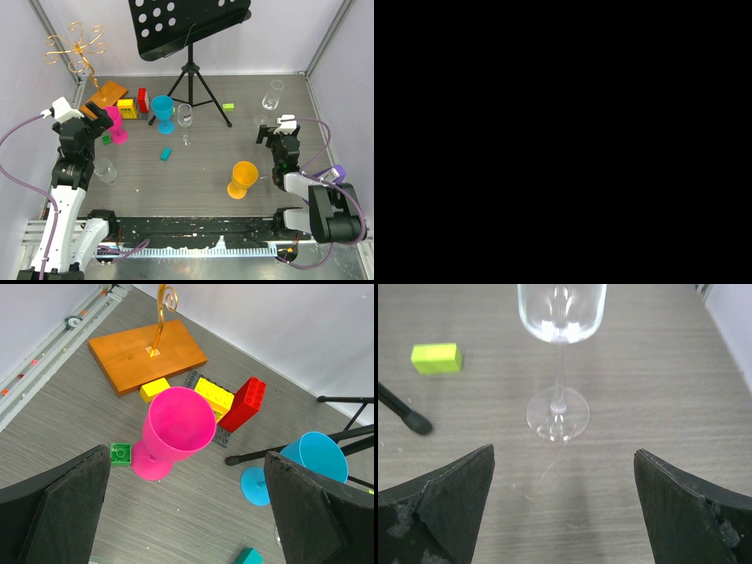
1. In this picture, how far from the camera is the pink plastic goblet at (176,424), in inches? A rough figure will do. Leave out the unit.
14
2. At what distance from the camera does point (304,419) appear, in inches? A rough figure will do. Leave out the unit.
24
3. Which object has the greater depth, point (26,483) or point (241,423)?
point (241,423)
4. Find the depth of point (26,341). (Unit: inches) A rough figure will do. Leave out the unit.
18
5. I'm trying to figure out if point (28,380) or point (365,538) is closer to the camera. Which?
point (365,538)
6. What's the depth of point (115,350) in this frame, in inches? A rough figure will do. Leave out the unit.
19
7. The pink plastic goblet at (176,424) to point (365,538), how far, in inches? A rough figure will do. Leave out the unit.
12
